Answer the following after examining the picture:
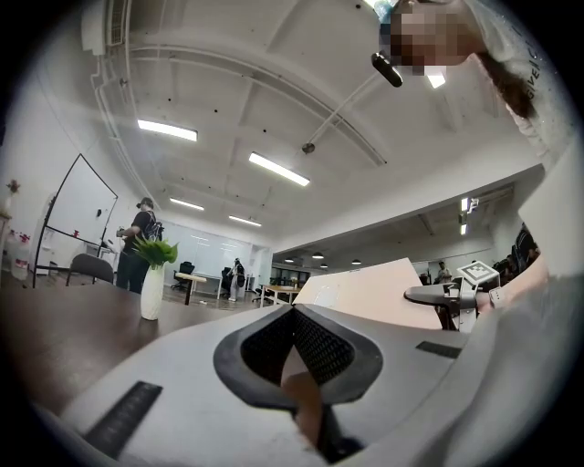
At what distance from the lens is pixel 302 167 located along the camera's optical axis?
3310mm

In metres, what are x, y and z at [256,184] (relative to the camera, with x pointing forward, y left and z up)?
(4.186, 1.112, 1.550)

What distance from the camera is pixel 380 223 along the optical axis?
2.428m

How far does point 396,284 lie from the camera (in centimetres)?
26.3

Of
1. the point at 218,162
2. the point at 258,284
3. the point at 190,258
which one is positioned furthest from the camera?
the point at 258,284

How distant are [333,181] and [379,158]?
1.423 metres

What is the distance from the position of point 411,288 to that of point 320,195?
428.6cm

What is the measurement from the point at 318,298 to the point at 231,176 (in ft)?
14.504

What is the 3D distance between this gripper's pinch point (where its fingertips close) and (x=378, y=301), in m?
0.248

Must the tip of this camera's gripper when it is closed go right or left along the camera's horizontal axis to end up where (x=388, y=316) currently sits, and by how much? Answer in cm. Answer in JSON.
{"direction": "right", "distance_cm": 17.6}

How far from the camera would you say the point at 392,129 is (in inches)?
70.79

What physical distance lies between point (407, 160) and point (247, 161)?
362.5cm

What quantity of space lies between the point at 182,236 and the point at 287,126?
499.9 cm

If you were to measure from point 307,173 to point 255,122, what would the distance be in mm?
1797

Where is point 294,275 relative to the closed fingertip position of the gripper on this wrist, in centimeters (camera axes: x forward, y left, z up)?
(619.2, -10.5, -190.4)

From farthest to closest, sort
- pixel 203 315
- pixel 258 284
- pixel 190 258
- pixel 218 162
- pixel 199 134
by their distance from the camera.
1. pixel 258 284
2. pixel 190 258
3. pixel 218 162
4. pixel 199 134
5. pixel 203 315

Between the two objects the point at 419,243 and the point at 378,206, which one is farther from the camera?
the point at 419,243

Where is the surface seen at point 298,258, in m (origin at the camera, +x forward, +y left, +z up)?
(5.987, -0.306, -1.113)

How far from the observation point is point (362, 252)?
19.088 feet

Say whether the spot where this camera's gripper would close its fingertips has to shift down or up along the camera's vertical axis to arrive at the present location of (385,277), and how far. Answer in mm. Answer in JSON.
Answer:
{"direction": "down", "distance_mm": 59}

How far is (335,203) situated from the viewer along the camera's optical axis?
141.79 inches

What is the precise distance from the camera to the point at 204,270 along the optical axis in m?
4.526

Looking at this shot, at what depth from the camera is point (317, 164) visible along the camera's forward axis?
10.364ft

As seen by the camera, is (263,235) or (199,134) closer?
(199,134)

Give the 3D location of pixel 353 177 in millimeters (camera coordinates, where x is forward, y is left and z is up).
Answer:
(3177, -1556, 1414)

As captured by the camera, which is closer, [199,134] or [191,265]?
[199,134]

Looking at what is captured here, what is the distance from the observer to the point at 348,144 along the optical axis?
2.453m
